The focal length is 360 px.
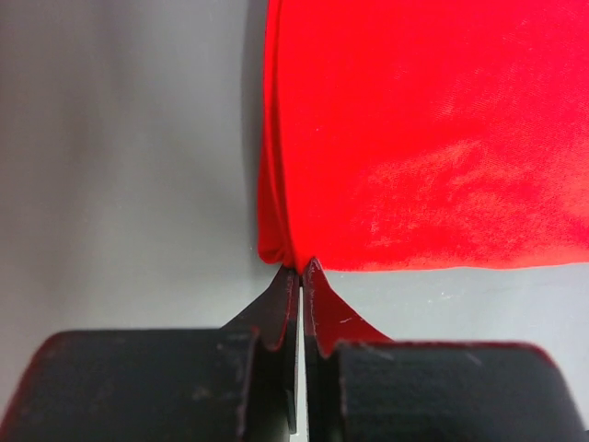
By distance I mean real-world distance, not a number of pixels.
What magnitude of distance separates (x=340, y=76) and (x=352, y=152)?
2.7 centimetres

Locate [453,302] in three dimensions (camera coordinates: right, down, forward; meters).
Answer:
(0.082, 0.043, 0.189)

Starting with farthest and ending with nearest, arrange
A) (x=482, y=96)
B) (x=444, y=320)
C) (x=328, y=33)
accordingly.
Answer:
1. (x=444, y=320)
2. (x=482, y=96)
3. (x=328, y=33)

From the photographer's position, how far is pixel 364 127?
13.0 centimetres

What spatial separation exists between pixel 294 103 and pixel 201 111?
0.031 meters

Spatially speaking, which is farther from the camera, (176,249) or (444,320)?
(444,320)

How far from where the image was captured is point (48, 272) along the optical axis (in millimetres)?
129

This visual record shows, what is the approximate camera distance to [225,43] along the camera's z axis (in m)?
0.108

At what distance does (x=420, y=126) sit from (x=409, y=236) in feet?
0.158

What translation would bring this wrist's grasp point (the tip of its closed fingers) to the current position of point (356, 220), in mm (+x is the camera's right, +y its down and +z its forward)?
(23, -20, -2)

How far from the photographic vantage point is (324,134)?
12.8 centimetres

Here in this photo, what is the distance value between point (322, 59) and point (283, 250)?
7.3 cm

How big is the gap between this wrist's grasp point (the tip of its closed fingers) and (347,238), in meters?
0.023

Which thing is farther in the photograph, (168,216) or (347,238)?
(347,238)

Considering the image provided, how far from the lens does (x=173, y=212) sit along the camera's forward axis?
0.129 metres

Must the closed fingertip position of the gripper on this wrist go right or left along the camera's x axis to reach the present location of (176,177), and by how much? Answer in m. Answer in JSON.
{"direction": "left", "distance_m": 0.043}

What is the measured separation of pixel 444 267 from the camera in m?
0.173

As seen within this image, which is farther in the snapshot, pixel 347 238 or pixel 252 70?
pixel 347 238

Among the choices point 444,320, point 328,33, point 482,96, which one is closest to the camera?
point 328,33

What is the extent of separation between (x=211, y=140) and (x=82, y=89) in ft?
0.129

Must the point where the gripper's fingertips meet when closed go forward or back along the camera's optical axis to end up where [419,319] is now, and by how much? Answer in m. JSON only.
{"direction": "forward", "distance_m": 0.040}

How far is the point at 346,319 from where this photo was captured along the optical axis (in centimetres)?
8.5

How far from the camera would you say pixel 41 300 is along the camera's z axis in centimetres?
13.3

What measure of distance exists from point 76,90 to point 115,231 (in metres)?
0.048

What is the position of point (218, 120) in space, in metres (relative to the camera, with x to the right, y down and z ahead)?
(-0.026, -0.033, 0.118)

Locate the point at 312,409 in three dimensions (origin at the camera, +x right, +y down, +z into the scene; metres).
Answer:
(0.002, 0.033, 0.063)

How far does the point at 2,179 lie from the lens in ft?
0.363
